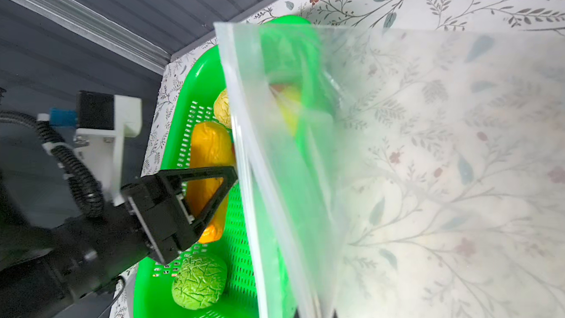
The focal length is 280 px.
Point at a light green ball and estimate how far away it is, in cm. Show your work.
Pixel: (198, 284)
Endpoints: (178, 272), (222, 291)
Span in pixels = √((222 - 178)² + (291 - 272)²) = 48 px
True span ≈ 6.1 cm
Depth = focal length · true span / span in pixels = 280 · 6.1 / 48 = 35.6 cm
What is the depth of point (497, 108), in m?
0.26
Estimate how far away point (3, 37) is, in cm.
55.5
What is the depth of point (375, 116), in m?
0.34
